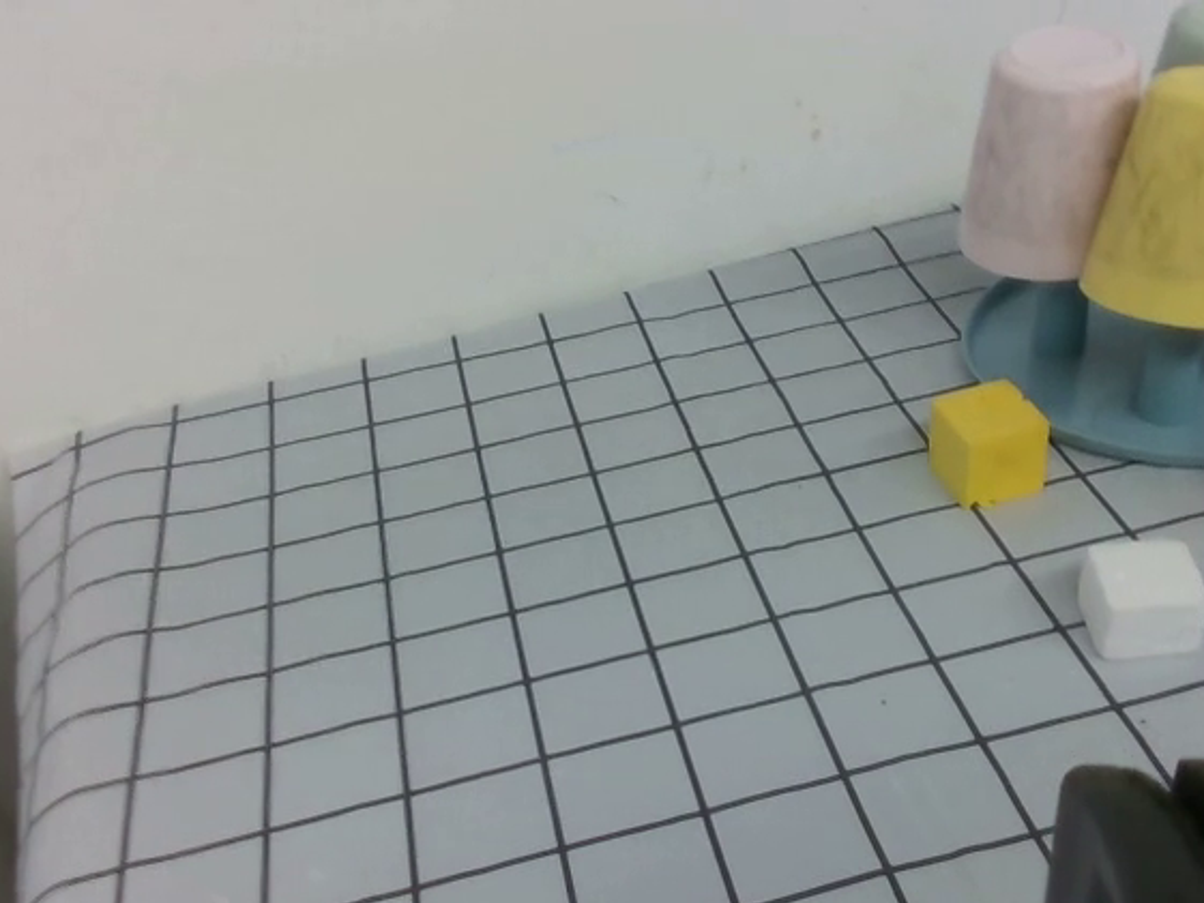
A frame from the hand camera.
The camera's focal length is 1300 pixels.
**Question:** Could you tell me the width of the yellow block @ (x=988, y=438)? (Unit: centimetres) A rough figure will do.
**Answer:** 5 cm.

